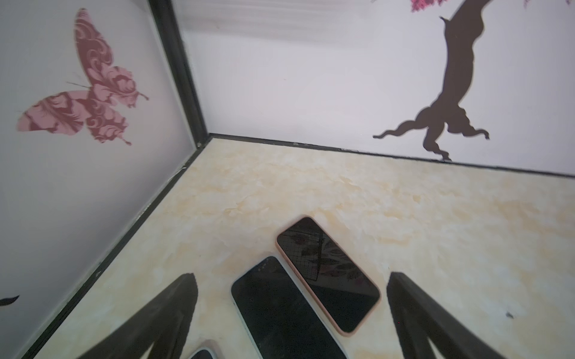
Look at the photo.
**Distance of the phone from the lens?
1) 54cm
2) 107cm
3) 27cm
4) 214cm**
3)

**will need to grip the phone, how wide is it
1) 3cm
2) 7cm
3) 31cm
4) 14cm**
2)

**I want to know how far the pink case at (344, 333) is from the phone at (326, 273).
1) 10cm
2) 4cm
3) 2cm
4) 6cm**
4)

